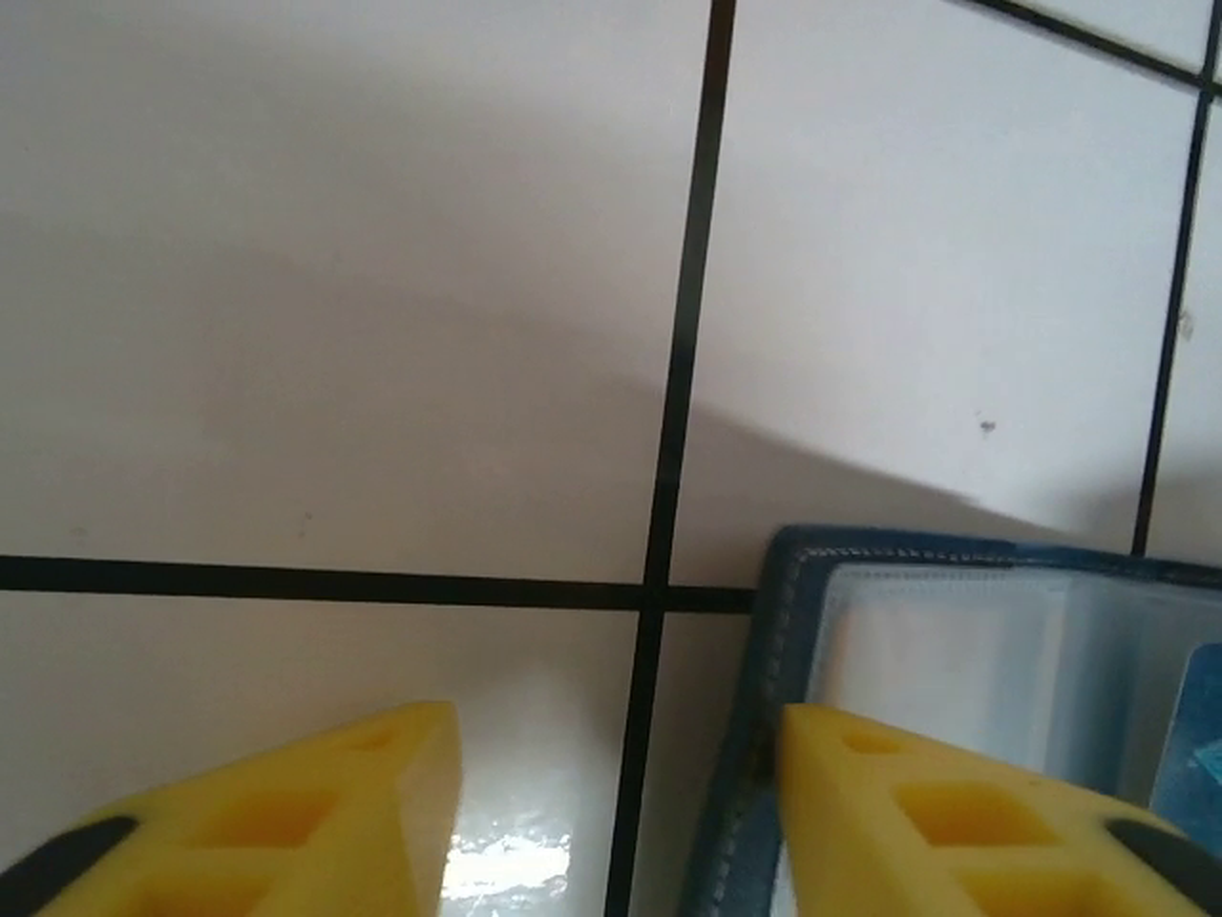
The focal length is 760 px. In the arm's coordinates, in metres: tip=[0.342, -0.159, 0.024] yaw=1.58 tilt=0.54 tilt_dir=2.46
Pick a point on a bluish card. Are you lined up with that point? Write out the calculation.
Bluish card: at (1186, 797)
Where the gripper would land: (580, 697)
Error right in the picture ~ 0.100 m
Error up in the picture ~ -0.023 m
Picture right, in the arm's axes = (cos(yaw), sin(yaw)) = (cos(1.58), sin(1.58)) = (-0.009, 1.000)
Picture up, in the arm's axes = (-sin(yaw), cos(yaw)) = (-1.000, -0.009)
Move = error right * picture right + error up * picture up = 0.100 * (-0.009, 1.000) + (-0.023) * (-1.000, -0.009) = (0.022, 0.100) m
New position = tip + move = (0.342, -0.159) + (0.022, 0.100) = (0.364, -0.059) m
Length of the move = sqrt(0.022**2 + 0.100**2) = 0.102 m
Lined up (within 0.02 m)? 0.102 >= 0.02, so no
